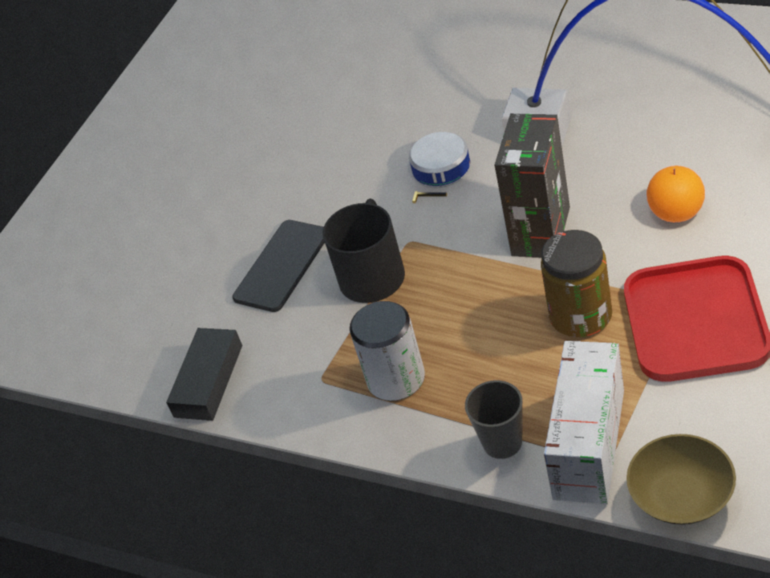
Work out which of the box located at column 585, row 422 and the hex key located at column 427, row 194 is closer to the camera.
The box.
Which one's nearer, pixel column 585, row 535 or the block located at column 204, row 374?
The block located at column 204, row 374.
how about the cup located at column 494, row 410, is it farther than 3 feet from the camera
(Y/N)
Y.
